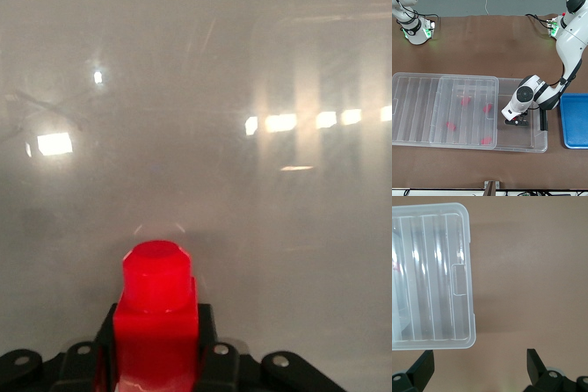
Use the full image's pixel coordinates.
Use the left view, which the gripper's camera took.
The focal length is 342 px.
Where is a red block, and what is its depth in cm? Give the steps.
Pixel: (154, 301)
Edge pixels: (112, 319), (197, 319)
Size in the image = 197 - 112 = 85 px
True size ≈ 3.1 cm
Distance from the camera = focal length · true size / size in the image = 342 · 3.1 / 85 = 12.5 cm
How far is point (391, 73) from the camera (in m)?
0.151
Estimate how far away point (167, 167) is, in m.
0.154
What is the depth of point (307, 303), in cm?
16.8
